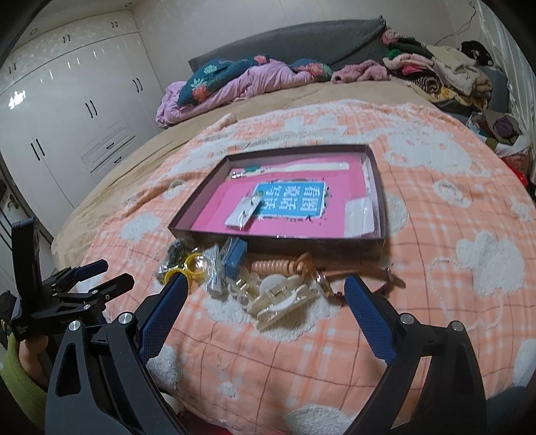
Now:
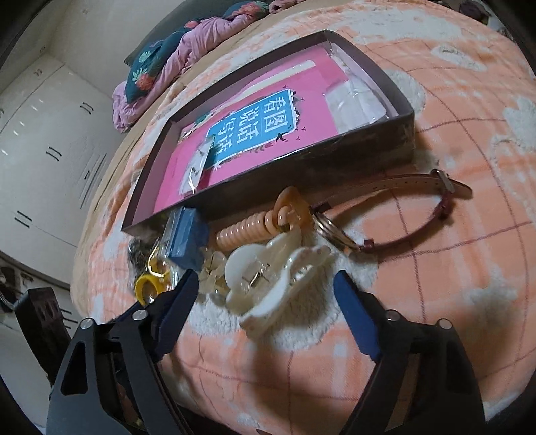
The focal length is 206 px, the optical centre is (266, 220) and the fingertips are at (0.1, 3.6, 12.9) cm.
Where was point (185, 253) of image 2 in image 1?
[235, 266]
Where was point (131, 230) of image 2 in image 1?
[177, 232]
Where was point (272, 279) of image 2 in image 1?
[286, 295]
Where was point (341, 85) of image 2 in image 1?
[358, 200]
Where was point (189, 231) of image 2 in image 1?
[240, 255]
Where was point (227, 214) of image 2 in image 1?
[260, 252]
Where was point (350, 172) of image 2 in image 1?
[342, 255]
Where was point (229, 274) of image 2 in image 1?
[262, 287]
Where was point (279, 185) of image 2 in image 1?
[300, 248]
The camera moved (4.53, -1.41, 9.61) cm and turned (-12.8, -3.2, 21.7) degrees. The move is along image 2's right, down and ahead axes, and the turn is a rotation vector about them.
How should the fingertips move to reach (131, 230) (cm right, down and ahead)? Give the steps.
Same point in image 1: (177, 232)
Lens distortion: too large to triangulate
Estimated depth ~ 20.6 cm
Right of the camera ~ -16.0 cm
Down from the camera ~ 1.3 cm
Offset = (right, down, depth) - fingertips = (-16.0, 1.3, 20.6) - (0.1, 3.6, 12.9) = (-16.1, -2.3, 7.7) cm
If I closed now, would that point be between the fingertips? no
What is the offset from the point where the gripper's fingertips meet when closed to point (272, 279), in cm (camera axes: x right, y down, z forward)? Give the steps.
Same point in image 1: (286, 295)
Lens distortion: too large to triangulate
Estimated depth ~ 10.0 cm
Right of the camera = (x - centre x) * depth / focal length = (272 - 266) * 10.0 / 206 = 0.3 cm
Down from the camera = (y - centre y) * depth / focal length = (279 - 220) * 10.0 / 206 = 2.9 cm
Offset = (right, down, depth) - fingertips = (0.3, 2.9, 10.0) - (0.1, 3.6, 12.9) = (0.2, -0.7, -2.9) cm
If I closed now, would that point be between the fingertips? maybe
